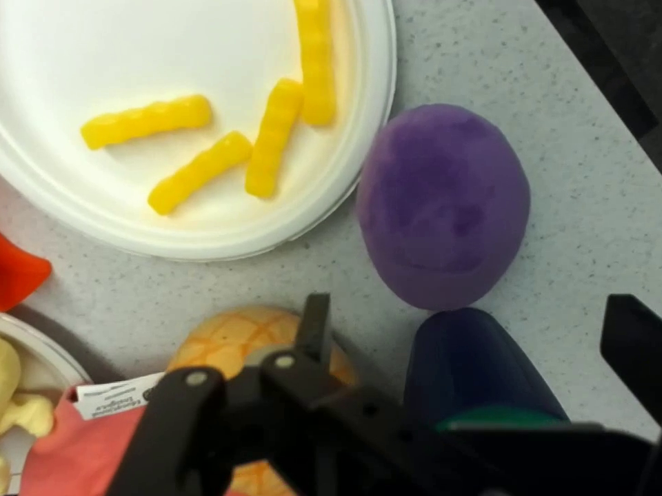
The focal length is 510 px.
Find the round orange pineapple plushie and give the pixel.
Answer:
(232, 337)

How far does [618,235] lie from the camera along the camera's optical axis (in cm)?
24.1

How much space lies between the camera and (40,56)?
0.21m

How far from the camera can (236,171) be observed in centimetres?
22.7

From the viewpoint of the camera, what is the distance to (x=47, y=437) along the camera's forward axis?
0.938 ft

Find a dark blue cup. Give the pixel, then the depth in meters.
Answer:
[474,364], 0.218 meters

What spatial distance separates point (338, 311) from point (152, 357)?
0.367ft

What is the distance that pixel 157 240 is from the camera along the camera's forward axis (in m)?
0.23

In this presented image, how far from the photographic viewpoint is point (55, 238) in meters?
0.26

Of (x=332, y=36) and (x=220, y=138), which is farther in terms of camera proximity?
(x=220, y=138)

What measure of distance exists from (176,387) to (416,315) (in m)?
0.18

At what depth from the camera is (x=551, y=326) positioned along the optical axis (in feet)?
0.89

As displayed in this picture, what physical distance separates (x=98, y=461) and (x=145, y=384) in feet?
0.28

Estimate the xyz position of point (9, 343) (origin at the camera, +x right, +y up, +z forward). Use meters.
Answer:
(-0.168, -0.050, 0.277)

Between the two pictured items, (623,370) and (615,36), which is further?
(615,36)

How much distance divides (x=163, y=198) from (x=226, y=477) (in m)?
0.14

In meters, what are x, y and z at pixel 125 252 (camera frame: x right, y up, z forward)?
(-0.103, -0.002, 0.261)

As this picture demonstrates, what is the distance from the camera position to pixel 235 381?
4.65 inches

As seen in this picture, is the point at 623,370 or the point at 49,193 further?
the point at 49,193
